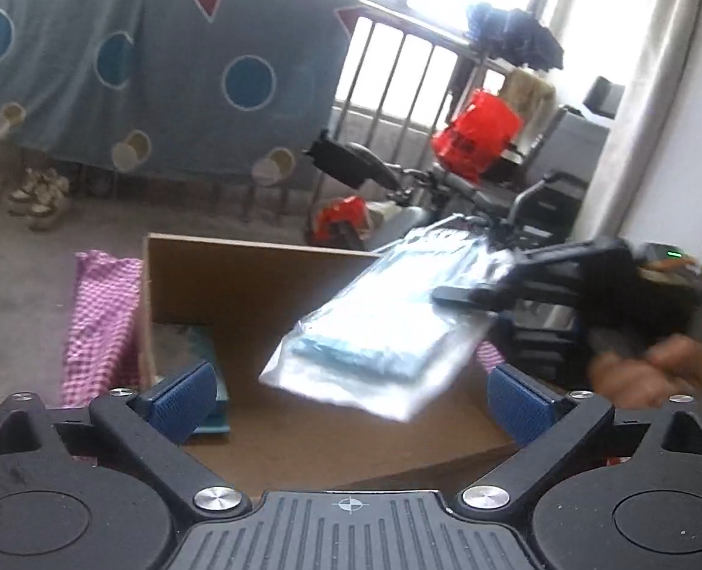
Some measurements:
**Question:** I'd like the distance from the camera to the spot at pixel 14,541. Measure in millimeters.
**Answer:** 43mm

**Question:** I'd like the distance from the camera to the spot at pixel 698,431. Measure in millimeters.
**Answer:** 73mm

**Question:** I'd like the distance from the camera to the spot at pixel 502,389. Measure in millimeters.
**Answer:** 129mm

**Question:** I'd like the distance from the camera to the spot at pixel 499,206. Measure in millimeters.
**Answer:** 1319mm

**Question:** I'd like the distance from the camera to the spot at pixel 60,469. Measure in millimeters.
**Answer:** 62mm

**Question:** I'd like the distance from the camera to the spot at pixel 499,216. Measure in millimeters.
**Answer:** 1330mm

